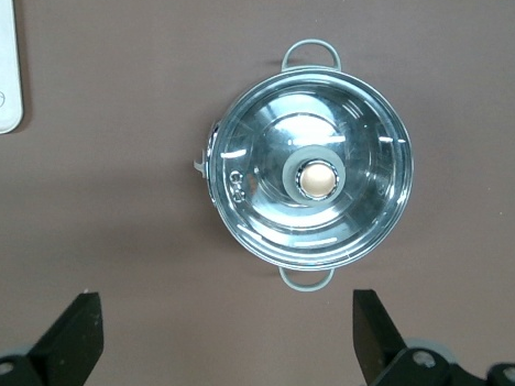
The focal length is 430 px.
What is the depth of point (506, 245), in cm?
65.1
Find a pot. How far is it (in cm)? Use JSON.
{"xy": [305, 166], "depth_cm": 45.4}
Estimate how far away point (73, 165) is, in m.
0.632
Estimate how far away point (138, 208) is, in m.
0.639
